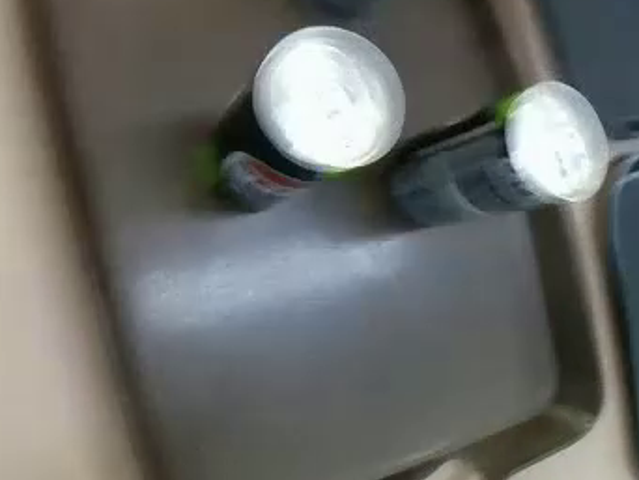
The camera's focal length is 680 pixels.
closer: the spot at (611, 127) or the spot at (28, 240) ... the spot at (28, 240)
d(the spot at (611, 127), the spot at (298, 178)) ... 30.1 cm
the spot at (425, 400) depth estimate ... 37.7 cm
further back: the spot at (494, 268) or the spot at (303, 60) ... the spot at (494, 268)
